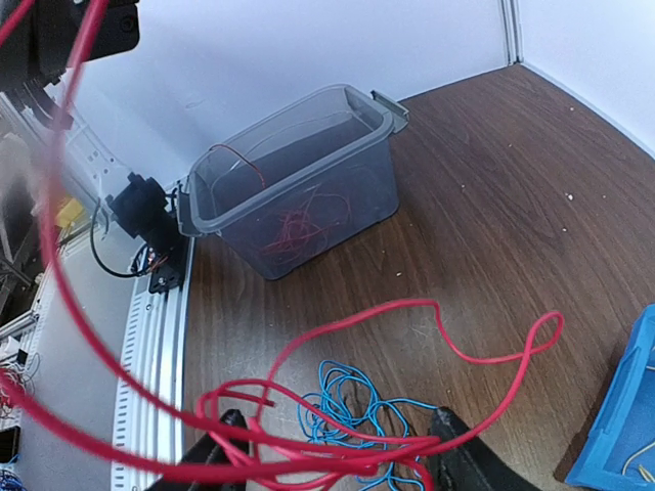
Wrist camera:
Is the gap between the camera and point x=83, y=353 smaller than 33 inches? Yes.
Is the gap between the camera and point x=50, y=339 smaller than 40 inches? Yes.
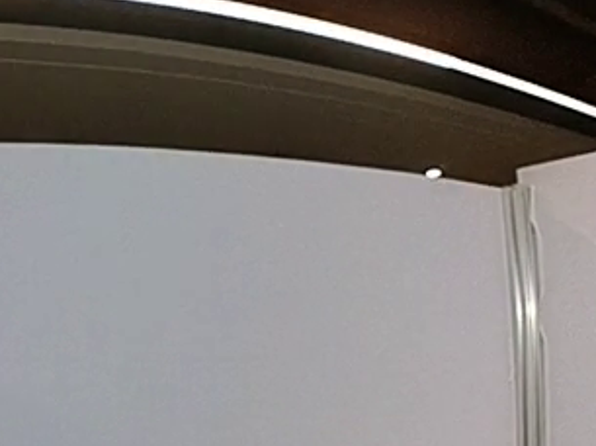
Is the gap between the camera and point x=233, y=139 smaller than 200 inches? Yes.
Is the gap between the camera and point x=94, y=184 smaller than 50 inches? Yes.
